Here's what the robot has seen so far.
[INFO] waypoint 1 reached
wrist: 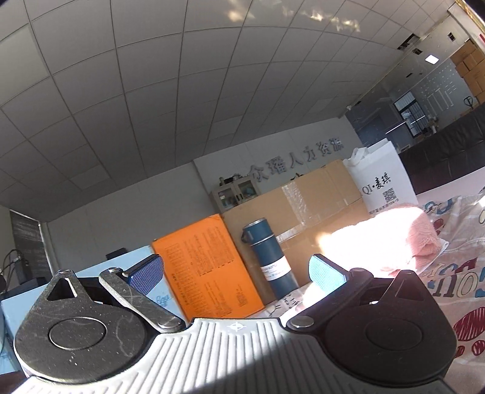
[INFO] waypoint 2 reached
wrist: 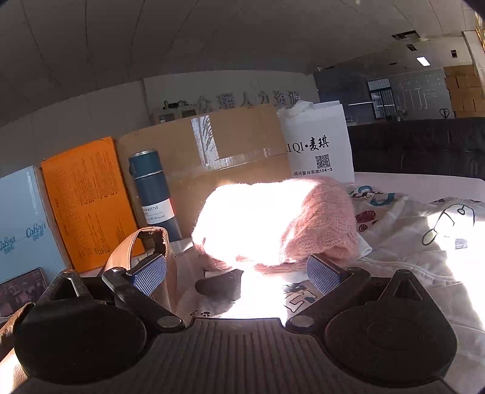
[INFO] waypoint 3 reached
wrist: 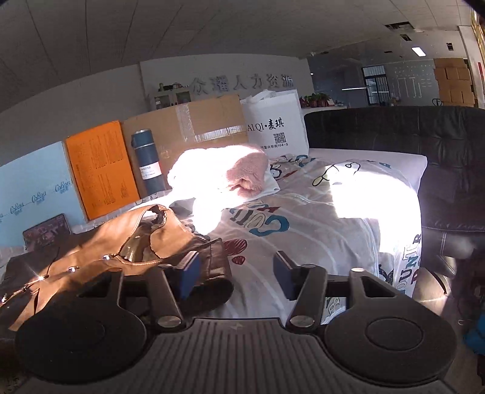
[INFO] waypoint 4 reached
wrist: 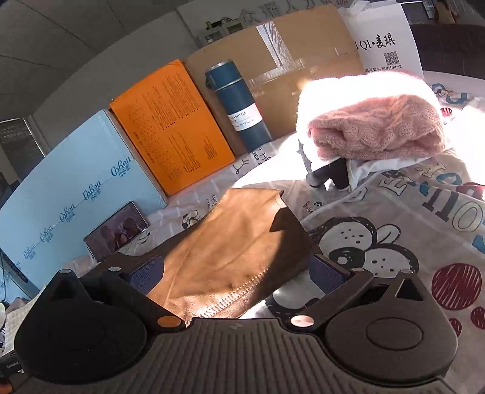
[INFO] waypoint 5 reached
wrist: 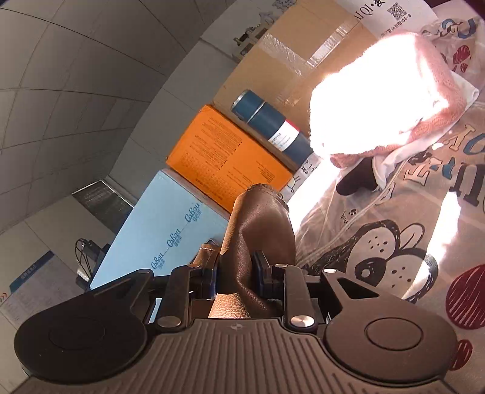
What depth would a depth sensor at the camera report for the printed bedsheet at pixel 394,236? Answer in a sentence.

From where the picture was taken, the printed bedsheet at pixel 394,236 is about 0.17 metres away.

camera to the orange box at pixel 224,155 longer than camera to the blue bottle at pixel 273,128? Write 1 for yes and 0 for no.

1

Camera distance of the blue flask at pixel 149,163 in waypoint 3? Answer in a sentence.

The range from the camera to the blue flask at pixel 149,163 in waypoint 3 is 0.63 metres.

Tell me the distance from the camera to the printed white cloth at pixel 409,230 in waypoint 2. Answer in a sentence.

The printed white cloth at pixel 409,230 in waypoint 2 is at a depth of 0.25 metres.

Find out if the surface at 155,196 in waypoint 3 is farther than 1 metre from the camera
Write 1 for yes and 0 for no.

0

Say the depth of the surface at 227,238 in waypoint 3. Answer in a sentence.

Relative to the camera, the surface at 227,238 in waypoint 3 sits at a depth of 0.33 metres.

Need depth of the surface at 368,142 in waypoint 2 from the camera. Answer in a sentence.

The camera is separated from the surface at 368,142 in waypoint 2 by 1.51 metres.

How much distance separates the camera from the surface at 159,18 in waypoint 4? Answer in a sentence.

The distance from the camera to the surface at 159,18 in waypoint 4 comes out to 2.74 metres.

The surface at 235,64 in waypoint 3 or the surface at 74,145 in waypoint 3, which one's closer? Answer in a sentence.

When the surface at 74,145 in waypoint 3 and the surface at 235,64 in waypoint 3 are compared by distance to the camera, the closer is the surface at 74,145 in waypoint 3.

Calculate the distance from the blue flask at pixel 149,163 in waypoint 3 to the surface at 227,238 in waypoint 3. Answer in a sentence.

Measured in 3D, the distance from the blue flask at pixel 149,163 in waypoint 3 to the surface at 227,238 in waypoint 3 is 0.42 metres.

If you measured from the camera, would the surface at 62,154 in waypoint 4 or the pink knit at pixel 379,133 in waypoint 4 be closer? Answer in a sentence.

Between the surface at 62,154 in waypoint 4 and the pink knit at pixel 379,133 in waypoint 4, the one closer to the camera is the pink knit at pixel 379,133 in waypoint 4.

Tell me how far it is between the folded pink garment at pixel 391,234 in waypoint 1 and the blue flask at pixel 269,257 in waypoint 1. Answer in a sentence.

From the folded pink garment at pixel 391,234 in waypoint 1 to the blue flask at pixel 269,257 in waypoint 1 it is 0.28 metres.

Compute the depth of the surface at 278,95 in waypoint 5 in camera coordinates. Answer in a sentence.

Along the camera's viewing axis, the surface at 278,95 in waypoint 5 is 0.48 metres out.

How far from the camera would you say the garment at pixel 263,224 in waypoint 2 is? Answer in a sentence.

The garment at pixel 263,224 in waypoint 2 has a depth from the camera of 0.26 metres.

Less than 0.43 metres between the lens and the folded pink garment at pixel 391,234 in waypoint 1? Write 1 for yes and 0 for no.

1

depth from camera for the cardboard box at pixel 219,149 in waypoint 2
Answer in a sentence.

The camera is separated from the cardboard box at pixel 219,149 in waypoint 2 by 0.53 metres.

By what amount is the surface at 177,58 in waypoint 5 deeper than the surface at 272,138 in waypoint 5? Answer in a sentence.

The extra depth of the surface at 177,58 in waypoint 5 over the surface at 272,138 in waypoint 5 is 2.77 metres.

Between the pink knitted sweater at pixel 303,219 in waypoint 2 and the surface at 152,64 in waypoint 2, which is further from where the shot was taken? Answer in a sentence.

Of the surface at 152,64 in waypoint 2 and the pink knitted sweater at pixel 303,219 in waypoint 2, the camera is farther from the surface at 152,64 in waypoint 2.

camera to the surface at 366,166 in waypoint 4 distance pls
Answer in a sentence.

The camera is separated from the surface at 366,166 in waypoint 4 by 0.25 metres.

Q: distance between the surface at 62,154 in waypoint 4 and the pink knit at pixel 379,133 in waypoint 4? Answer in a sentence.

The 3D distance between the surface at 62,154 in waypoint 4 and the pink knit at pixel 379,133 in waypoint 4 comes to 0.58 metres.

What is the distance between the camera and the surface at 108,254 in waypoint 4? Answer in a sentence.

Looking through the camera, the surface at 108,254 in waypoint 4 is about 0.45 metres away.

